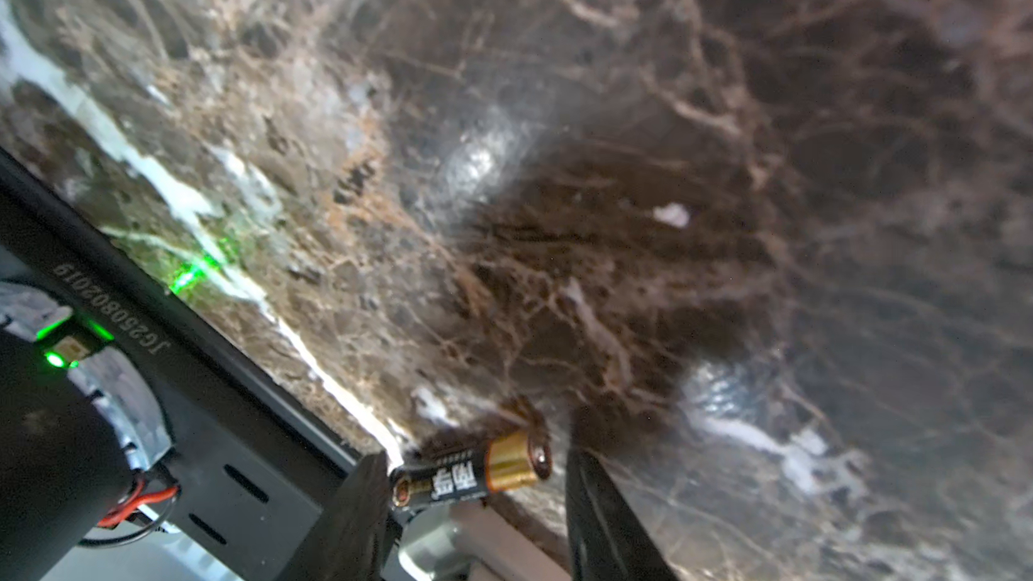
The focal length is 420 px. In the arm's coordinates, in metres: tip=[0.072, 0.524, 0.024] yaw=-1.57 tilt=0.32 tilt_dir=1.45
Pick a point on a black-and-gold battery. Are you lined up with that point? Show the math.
Black-and-gold battery: pixel (467, 476)
Where the gripper would land: (472, 469)
Offset right in the picture ~ -0.001 m
Offset up in the picture ~ -0.002 m
Picture right, in the arm's axes = (cos(yaw), sin(yaw)) = (cos(-1.57), sin(-1.57)) = (0.001, -1.000)
Picture up, in the arm's axes = (-sin(yaw), cos(yaw)) = (1.000, 0.001)
Move = offset right * picture right + offset up * picture up = -0.001 * (0.001, -1.000) + (-0.002) * (1.000, 0.001) = (-0.002, 0.001) m
Target = tip + move = (0.072, 0.524) + (-0.002, 0.001) = (0.070, 0.525) m
Length of the move = sqrt((-0.002)**2 + 0.001**2) = 0.002 m
Lined up (within 0.02 m)? 0.002 < 0.02, so yes
